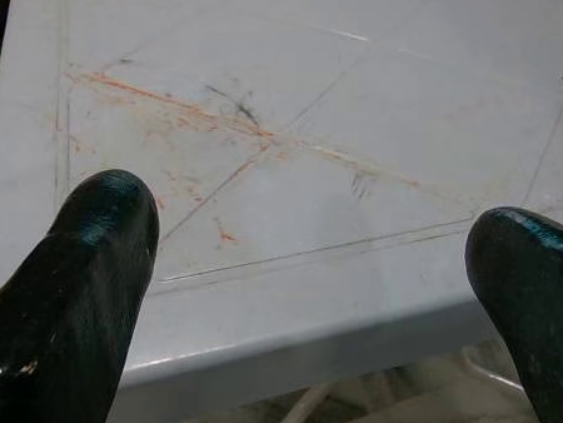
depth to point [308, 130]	23.6 centimeters.
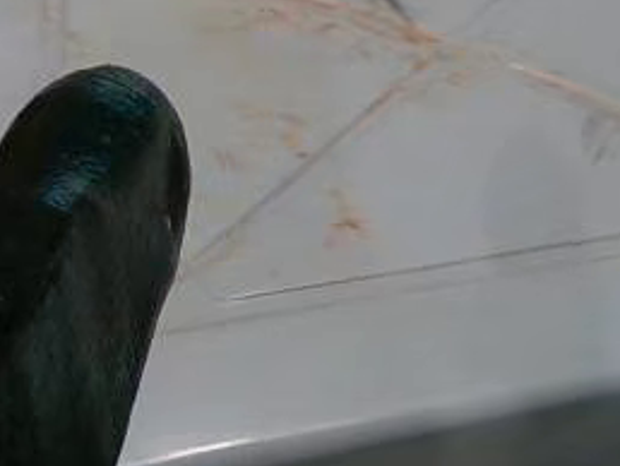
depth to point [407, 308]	18.9 centimeters.
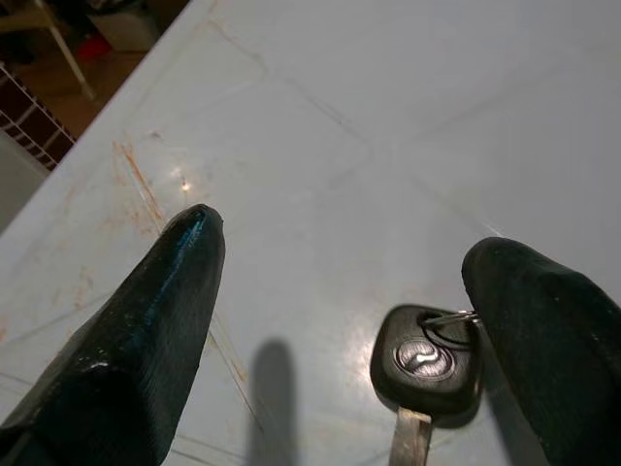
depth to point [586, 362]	6.3 centimeters.
